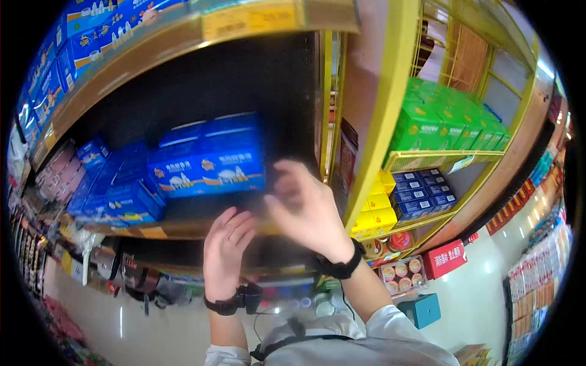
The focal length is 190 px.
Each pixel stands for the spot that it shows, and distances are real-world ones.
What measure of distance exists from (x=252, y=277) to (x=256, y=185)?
2.342 feet

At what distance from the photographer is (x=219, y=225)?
30.7 centimetres

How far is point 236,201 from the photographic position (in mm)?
417

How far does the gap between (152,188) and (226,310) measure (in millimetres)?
304

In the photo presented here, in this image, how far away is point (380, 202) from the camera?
0.46 meters

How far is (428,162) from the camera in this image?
0.854 feet

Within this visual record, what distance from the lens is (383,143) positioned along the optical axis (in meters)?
0.22

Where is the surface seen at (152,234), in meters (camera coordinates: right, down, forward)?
(-0.351, 0.127, 0.359)

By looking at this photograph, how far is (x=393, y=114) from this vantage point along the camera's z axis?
0.600 feet

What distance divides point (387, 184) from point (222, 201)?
0.45m

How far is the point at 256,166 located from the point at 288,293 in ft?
3.40

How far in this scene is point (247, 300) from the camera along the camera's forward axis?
0.28m

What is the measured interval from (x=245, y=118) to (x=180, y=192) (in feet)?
0.76

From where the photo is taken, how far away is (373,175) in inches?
10.41

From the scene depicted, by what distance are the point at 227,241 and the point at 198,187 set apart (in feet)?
0.52

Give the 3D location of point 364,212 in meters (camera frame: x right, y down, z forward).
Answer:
(0.183, 0.074, 0.450)

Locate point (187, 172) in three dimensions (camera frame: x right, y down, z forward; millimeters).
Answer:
(-222, -24, 352)

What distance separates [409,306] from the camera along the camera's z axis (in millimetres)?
980
